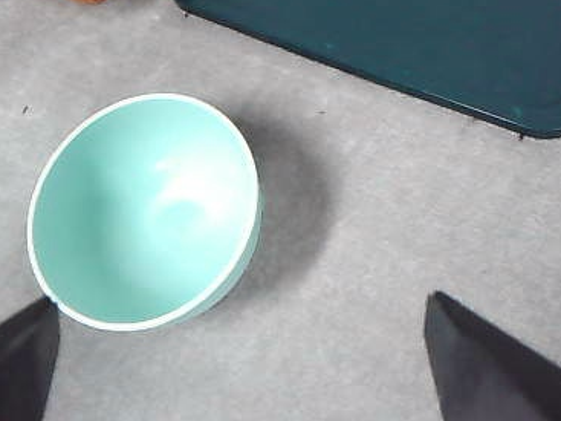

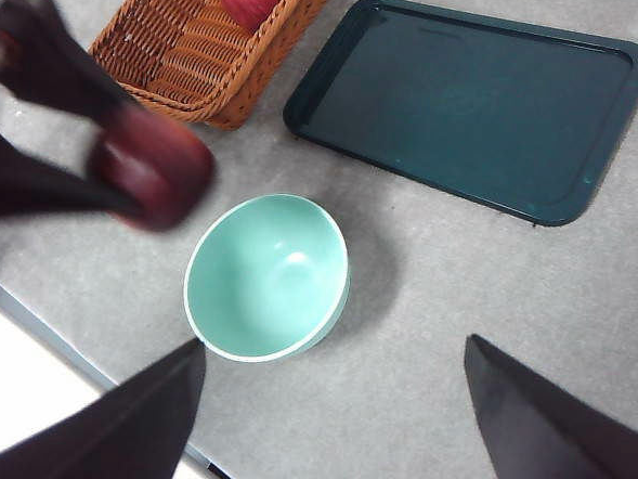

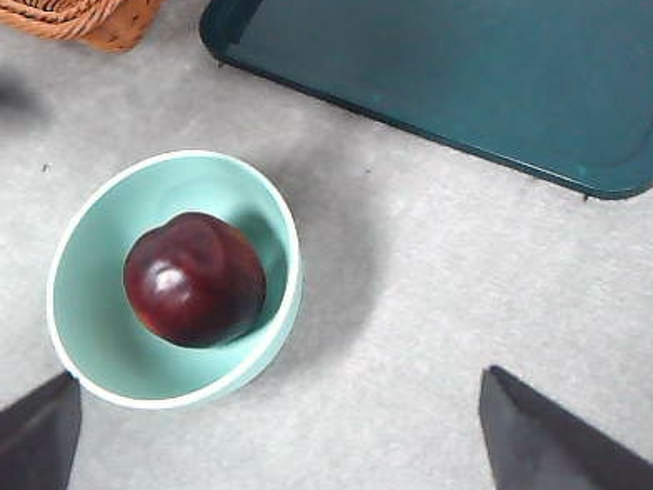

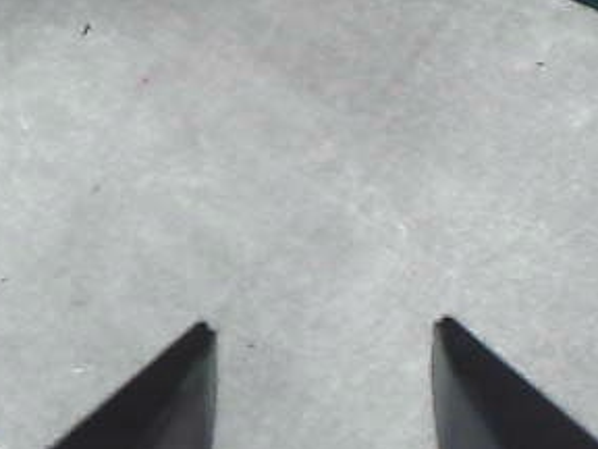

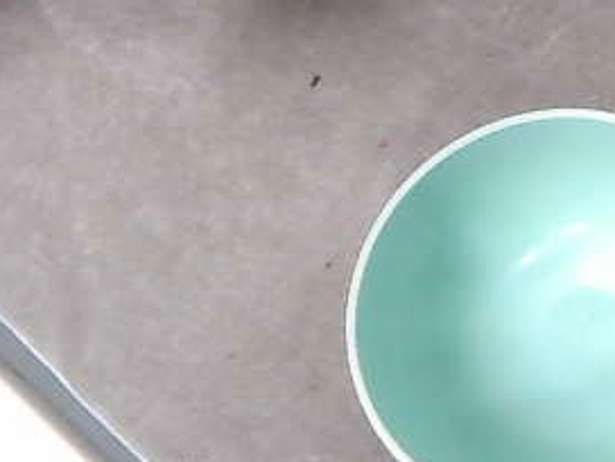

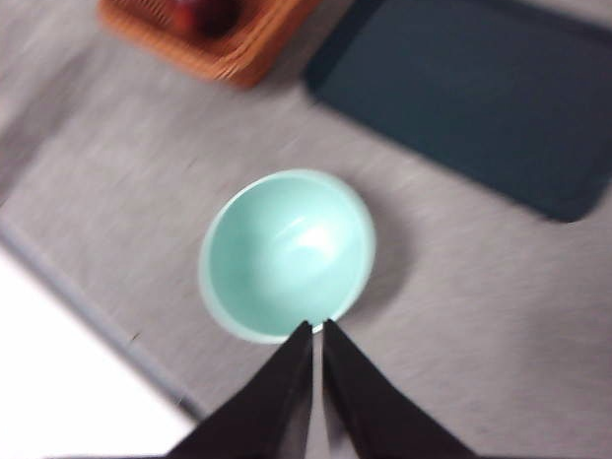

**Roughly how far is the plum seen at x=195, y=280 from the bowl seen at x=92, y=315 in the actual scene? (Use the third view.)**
6.3 cm.

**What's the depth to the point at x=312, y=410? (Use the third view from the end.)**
32.0 cm.

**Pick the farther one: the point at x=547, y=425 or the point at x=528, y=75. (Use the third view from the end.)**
The point at x=528, y=75.

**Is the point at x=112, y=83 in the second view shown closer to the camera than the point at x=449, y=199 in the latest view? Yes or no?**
Yes.

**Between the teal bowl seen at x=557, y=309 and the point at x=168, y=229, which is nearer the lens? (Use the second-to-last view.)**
The teal bowl seen at x=557, y=309.

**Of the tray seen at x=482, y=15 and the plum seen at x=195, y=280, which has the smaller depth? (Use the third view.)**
The plum.

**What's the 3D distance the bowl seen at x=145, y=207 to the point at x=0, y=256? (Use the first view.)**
10.4 cm.

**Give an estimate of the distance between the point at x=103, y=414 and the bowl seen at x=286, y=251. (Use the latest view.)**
19.4 cm.

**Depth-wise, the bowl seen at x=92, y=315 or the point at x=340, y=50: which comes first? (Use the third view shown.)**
The bowl seen at x=92, y=315.

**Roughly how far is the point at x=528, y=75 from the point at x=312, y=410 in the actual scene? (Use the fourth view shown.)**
13.9 cm.

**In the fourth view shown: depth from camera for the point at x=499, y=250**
31.5 cm.

